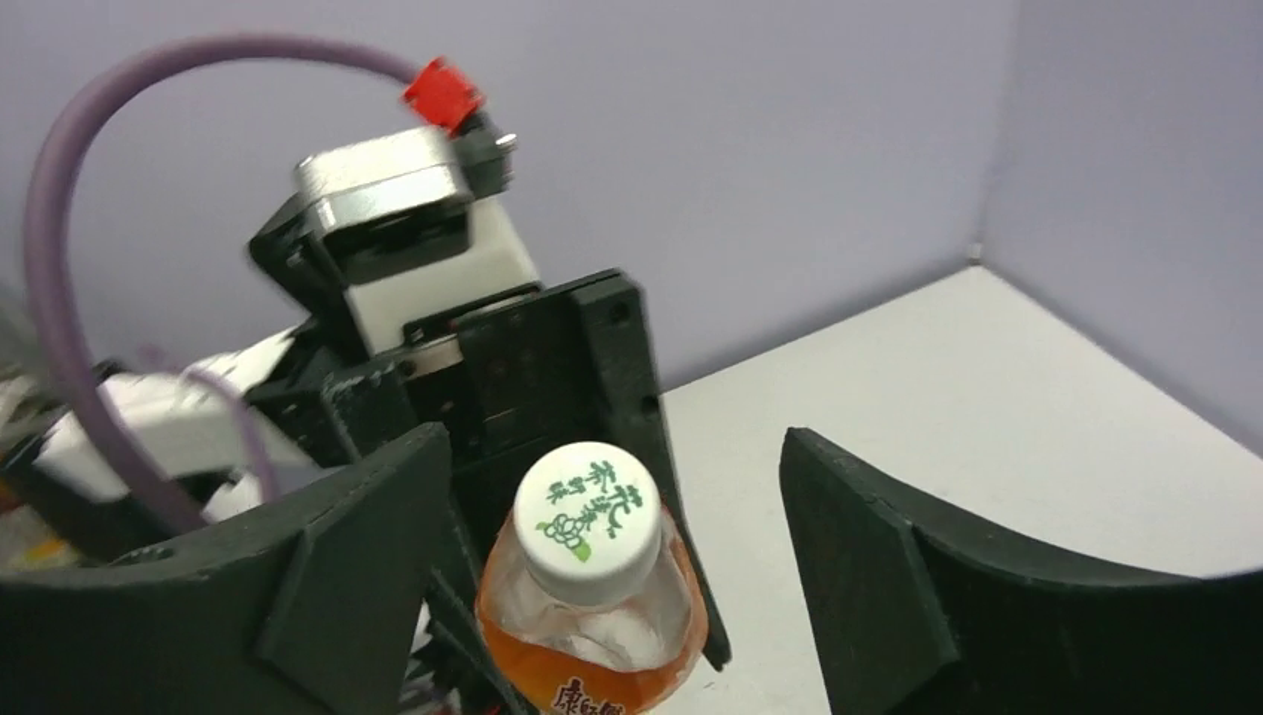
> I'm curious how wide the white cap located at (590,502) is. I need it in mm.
29mm
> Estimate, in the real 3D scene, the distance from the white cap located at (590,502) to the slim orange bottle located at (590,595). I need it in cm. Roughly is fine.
2cm
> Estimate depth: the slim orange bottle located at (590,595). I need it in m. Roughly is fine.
0.13m
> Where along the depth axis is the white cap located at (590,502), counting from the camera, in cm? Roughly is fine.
13cm
